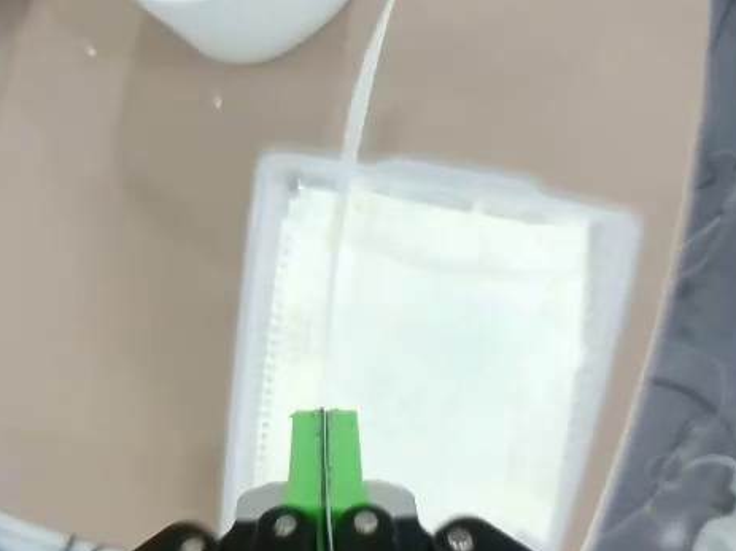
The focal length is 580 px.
1. Could you tell me how far apart point column 383, row 443 and the basket located at column 255, row 319 really are? Measure in centimetres. Reply in plain English.
roughly 11.4 centimeters
2. Report the point-to-point distance between point column 639, row 477 and point column 522, row 40. Measure in centimetres. Reply in plain English.
133.6 centimeters
3. Give me the range from the camera to the basket located at column 255, row 319. Measure in centimetres. Reply in plain English.
The camera is 35.0 centimeters from the basket located at column 255, row 319.
4. What's the camera depth reading for point column 383, row 443? Measure in centimetres. Reply in plain English.
It's 36.2 centimeters away.
5. What's the distance to point column 639, row 477 from the camera position? Measure in centimetres. Reply in plain English.
The depth is 133.6 centimeters.
6. the depth at point column 286, row 380? Measure in centimetres. Reply in plain English.
Maybe 36.1 centimeters.
7. Tell me the distance between the camera and point column 107, row 188. Measure in centimetres. Reply in plain English.
It's roughly 36.9 centimeters from the lens.
